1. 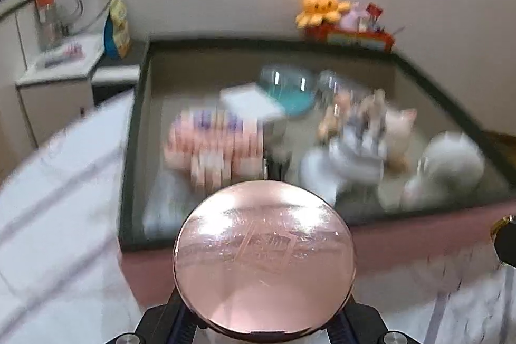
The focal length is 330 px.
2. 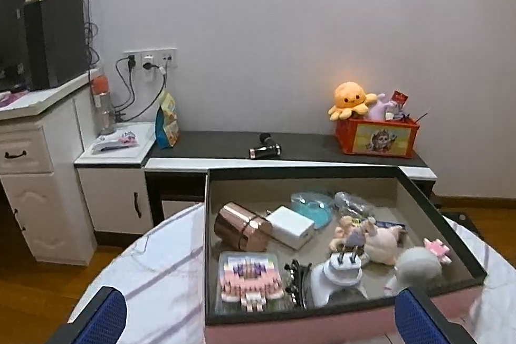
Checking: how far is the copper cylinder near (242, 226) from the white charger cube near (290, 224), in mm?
64 millimeters
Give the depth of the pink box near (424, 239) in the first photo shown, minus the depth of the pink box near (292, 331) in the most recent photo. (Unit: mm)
-77 millimeters
